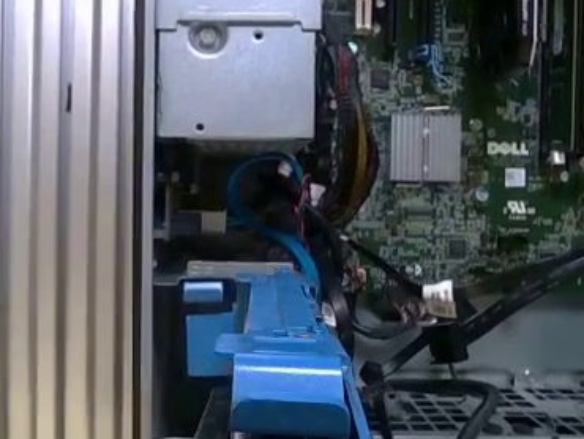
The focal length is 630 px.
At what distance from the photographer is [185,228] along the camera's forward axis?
271 mm

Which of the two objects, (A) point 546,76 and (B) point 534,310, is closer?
(A) point 546,76

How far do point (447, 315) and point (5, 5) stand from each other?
0.335 meters

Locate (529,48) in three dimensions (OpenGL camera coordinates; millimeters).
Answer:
(120, 87, -330)

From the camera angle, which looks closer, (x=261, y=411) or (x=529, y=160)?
(x=261, y=411)

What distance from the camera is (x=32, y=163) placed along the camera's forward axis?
0.398m

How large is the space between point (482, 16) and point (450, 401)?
22.8 cm

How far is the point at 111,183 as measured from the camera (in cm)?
40.4

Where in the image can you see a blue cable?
(273,187)

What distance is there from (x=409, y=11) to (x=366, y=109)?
66 mm

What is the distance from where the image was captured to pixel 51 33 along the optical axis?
39.8cm

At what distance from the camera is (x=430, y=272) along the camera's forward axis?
1.325 ft

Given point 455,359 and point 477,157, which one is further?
point 477,157

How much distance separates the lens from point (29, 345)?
15.78 inches

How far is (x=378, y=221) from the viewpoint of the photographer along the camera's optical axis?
15.73 inches

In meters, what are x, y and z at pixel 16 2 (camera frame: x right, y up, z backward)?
(-0.182, 0.144, -0.395)

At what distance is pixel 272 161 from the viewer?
1.046ft

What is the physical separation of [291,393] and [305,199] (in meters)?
0.212
